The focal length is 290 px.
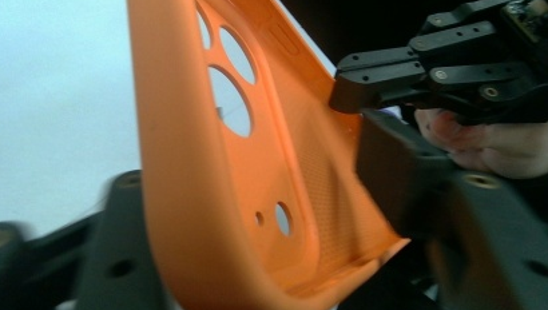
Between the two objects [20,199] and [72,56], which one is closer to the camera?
[20,199]

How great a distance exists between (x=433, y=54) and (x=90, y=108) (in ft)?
0.723

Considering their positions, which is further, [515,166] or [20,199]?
[515,166]

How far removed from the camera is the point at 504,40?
151 millimetres

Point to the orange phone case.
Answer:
(269, 162)

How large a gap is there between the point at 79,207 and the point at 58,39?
131mm

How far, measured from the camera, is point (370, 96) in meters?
0.138

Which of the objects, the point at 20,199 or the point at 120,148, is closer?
the point at 20,199

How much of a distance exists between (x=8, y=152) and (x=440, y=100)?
23.5 cm

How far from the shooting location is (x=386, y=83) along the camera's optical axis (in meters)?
0.133

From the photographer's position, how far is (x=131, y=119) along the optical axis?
0.221 m

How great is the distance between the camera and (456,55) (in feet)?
0.497

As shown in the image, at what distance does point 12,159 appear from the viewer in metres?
0.163

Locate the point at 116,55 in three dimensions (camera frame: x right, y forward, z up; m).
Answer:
(-0.130, 0.238, 0.083)

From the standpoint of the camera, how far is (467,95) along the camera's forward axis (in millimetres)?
138

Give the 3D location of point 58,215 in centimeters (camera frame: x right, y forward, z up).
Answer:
(-12.5, 16.5, -3.5)

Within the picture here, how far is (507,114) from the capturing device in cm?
14.2

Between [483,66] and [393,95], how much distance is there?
0.151 ft
